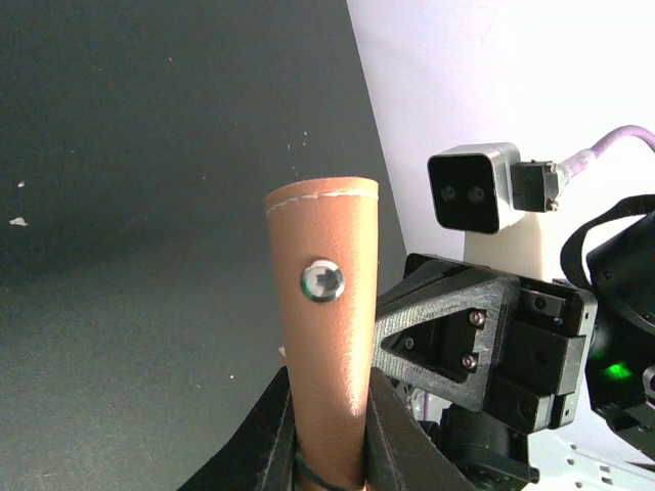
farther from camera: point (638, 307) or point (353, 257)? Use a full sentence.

Of point (638, 307) and point (353, 257), the one with the larger depth is point (638, 307).

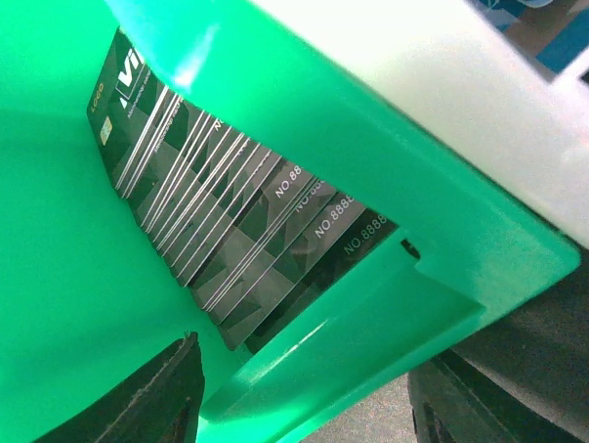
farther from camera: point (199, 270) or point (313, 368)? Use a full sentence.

Of point (199, 270) and point (313, 368), the one with the larger depth is point (199, 270).

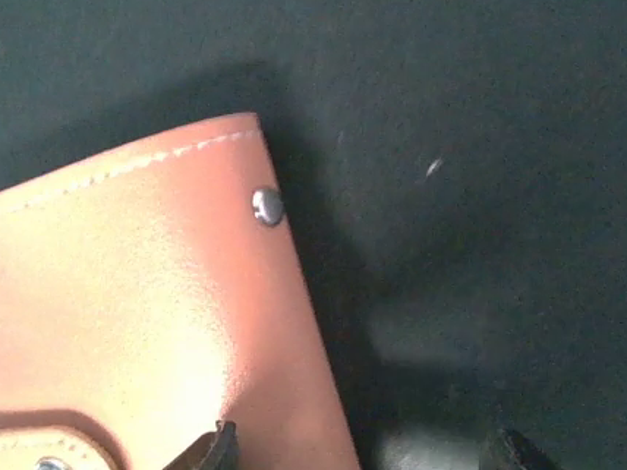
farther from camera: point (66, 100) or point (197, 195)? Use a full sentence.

Of point (66, 100) and point (197, 195), the one with the larger depth is point (66, 100).

